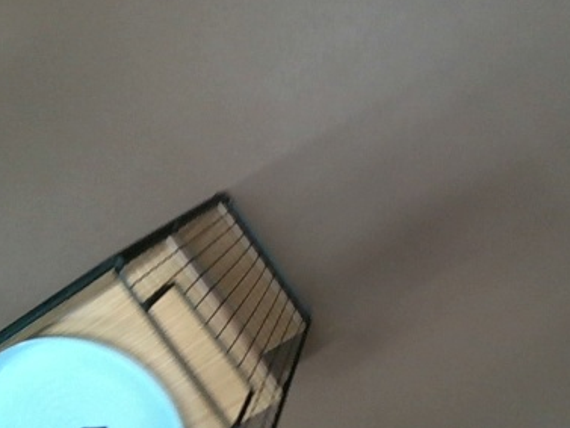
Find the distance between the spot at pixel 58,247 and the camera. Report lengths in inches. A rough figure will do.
25 inches
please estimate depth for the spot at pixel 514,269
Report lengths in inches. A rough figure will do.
22 inches
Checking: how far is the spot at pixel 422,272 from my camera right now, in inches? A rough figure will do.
22 inches
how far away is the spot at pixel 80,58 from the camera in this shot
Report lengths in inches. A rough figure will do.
23 inches
